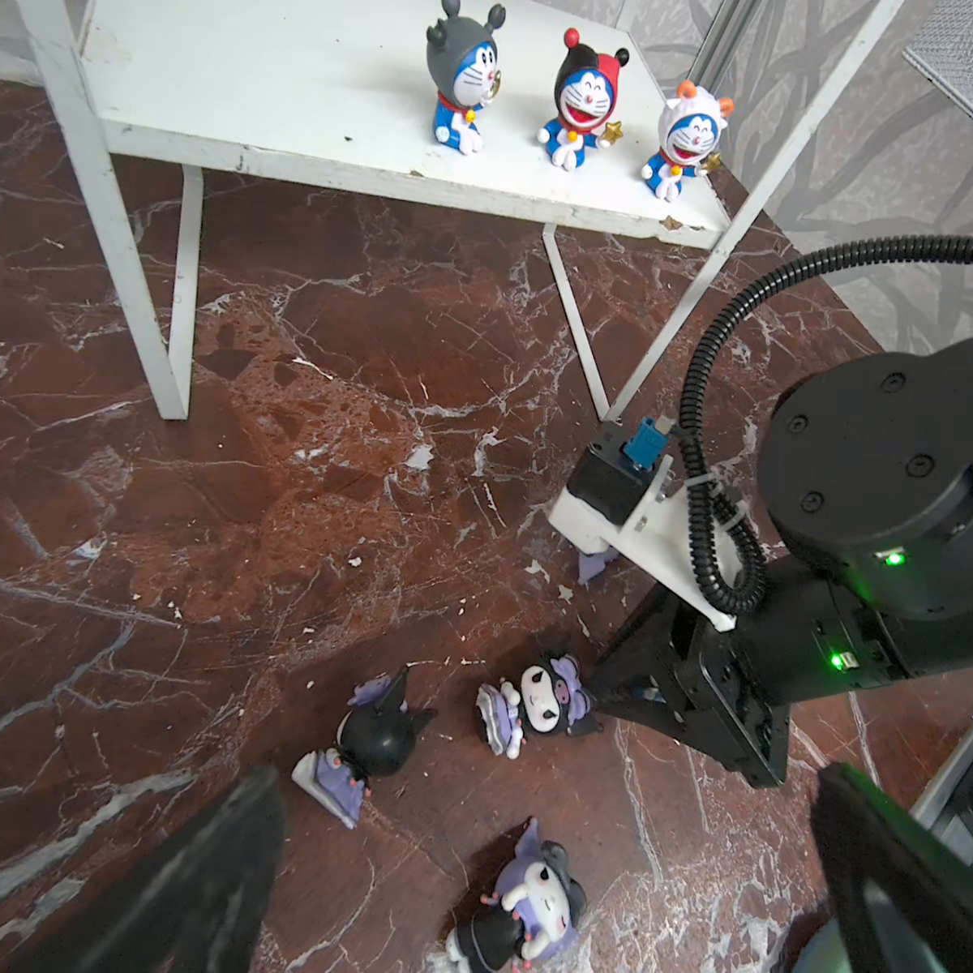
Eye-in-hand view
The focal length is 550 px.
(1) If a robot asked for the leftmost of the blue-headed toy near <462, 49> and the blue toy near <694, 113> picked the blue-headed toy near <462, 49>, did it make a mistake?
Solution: no
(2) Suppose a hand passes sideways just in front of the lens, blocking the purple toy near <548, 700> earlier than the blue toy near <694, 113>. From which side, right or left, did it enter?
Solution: left
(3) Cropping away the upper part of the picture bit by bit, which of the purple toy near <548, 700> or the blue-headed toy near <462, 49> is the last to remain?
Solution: the purple toy
